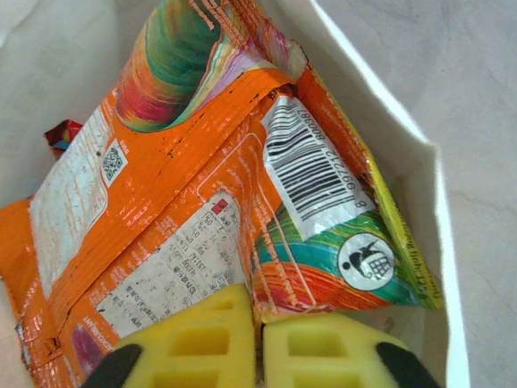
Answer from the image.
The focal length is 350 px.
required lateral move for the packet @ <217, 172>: left
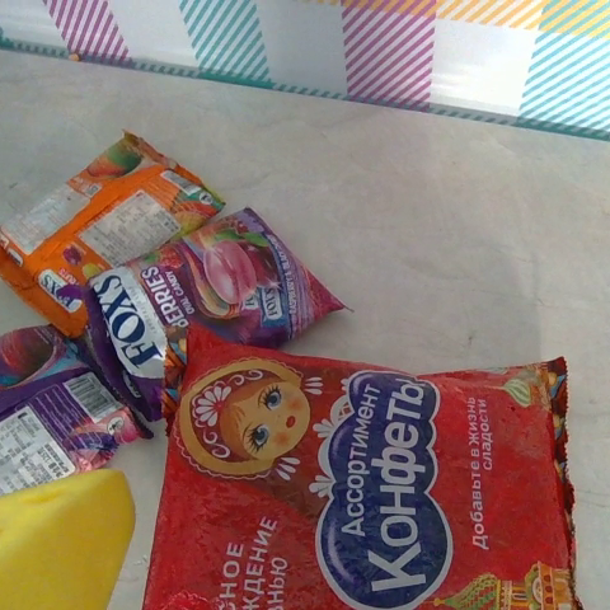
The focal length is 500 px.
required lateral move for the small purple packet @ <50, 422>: left
